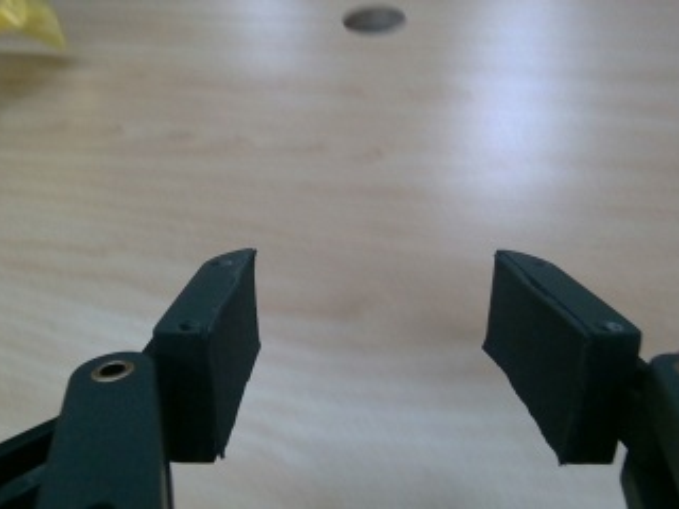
What's the depth of point x=506, y=469 in this frame?
5.9 inches
Please report the distance between the lens and point x=412, y=425.
6.4 inches
Seen from the camera, which is farther off, point x=550, y=200 or point x=641, y=90?
Point x=641, y=90
How far away from the viewer does point x=289, y=442 sit?
6.4 inches
Where along the depth axis is point x=584, y=444, counting from the camera?
3.0 inches
how far point x=641, y=90 from point x=506, y=469
9.7 inches
How far off is point x=559, y=401 from whoever took this picture?
3.0 inches
How far from point x=289, y=442 is point x=412, y=425?
1.7 inches
